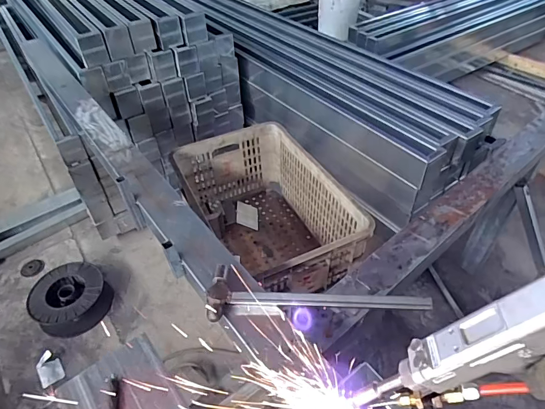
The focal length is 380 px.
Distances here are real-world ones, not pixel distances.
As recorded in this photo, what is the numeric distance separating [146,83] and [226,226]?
582 millimetres

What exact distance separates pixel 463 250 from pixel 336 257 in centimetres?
79.1

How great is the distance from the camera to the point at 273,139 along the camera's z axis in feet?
3.925

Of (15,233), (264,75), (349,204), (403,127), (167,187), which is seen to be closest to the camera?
(167,187)

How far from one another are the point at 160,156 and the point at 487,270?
135.5cm

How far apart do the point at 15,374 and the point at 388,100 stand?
1487 millimetres

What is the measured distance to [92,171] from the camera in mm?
1373

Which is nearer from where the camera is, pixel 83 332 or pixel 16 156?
pixel 83 332

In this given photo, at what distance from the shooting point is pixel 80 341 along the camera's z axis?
1327mm

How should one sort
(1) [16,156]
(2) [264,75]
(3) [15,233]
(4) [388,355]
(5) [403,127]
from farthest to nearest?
(1) [16,156] → (3) [15,233] → (2) [264,75] → (4) [388,355] → (5) [403,127]

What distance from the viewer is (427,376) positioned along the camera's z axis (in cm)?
31.5

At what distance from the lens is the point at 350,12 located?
2638 millimetres

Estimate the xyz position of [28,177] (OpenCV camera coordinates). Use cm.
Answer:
(-125.2, -13.7, 196.7)

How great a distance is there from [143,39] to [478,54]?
2.161 m

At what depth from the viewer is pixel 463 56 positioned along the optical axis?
2.356 meters

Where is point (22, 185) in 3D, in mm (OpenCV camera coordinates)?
(-1253, -97, 1922)

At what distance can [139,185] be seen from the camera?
0.823 meters

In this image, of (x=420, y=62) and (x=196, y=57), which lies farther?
(x=420, y=62)

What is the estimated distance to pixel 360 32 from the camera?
6.680 feet

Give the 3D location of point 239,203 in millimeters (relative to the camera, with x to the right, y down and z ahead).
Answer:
(-110, -2, 1271)

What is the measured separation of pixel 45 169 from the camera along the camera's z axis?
6.580ft

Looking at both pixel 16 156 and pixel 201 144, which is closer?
pixel 201 144

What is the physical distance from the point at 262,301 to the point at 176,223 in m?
0.247
